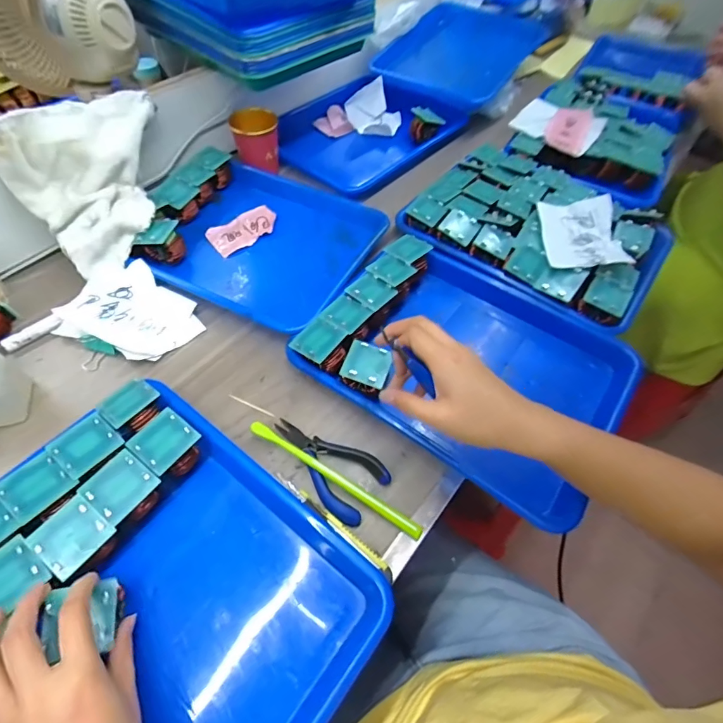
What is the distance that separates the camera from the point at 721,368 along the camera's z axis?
2.808ft

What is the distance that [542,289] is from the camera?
20.24 inches

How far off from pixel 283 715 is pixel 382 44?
1.076m

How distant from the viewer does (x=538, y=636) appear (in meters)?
0.435

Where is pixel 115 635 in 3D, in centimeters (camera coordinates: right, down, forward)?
(-17.5, 19.5, 29.7)

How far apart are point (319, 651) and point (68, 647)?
169mm

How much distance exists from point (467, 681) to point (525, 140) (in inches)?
31.05

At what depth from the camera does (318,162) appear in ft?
2.460

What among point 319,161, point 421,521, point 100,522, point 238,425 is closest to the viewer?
point 100,522

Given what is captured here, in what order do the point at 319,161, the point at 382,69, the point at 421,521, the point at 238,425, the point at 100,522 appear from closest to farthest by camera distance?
the point at 100,522 < the point at 421,521 < the point at 238,425 < the point at 319,161 < the point at 382,69

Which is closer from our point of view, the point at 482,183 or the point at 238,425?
the point at 238,425

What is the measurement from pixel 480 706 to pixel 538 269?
451mm

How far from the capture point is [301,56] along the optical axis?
1.918ft

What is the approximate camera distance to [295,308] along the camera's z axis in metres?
0.518

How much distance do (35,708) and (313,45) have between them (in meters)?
0.749

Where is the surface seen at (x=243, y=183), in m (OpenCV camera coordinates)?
(-0.188, -0.283, 0.666)

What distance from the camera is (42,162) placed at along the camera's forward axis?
484 millimetres

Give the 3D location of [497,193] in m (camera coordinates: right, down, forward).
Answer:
(0.202, -0.250, 0.623)

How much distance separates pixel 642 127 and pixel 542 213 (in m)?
0.439

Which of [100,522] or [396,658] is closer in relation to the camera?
[100,522]

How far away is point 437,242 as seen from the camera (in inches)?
22.36

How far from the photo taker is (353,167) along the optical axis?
755 mm

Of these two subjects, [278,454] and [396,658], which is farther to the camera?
[396,658]
